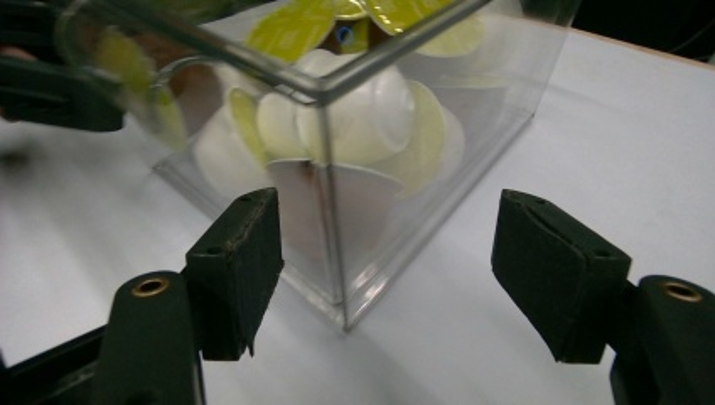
Query: How far does the camera sit from the box at (493, 118), in m?
Result: 0.187 m
Query: Which object has the greater depth, pixel (56, 334) or pixel (314, 88)?
Result: pixel (56, 334)
Query: How much distance separates the camera from pixel (680, 142), in m?
Result: 0.226 m
Query: is pixel (59, 245) further away than 0.4 m from cam
(yes/no)
Result: no
Query: What is the direct line distance between pixel (712, 140) and pixel (314, 88), in m?
Result: 0.276 m
Query: Looking at this photo, what's the depth of pixel (580, 206), in m?
Result: 0.194 m
Query: what's the gap in depth from pixel (712, 140) to pixel (599, 58)
Use m.
Result: 0.071 m
